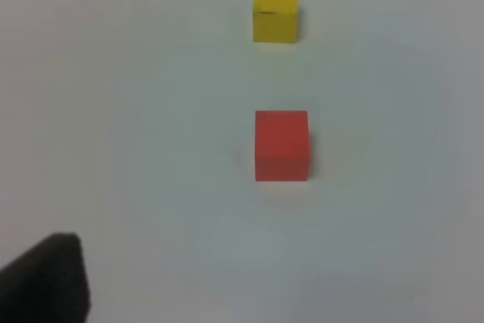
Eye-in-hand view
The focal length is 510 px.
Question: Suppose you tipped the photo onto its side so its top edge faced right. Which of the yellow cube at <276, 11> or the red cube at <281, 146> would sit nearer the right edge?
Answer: The yellow cube

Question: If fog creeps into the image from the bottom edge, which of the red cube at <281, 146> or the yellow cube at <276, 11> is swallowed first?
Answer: The red cube

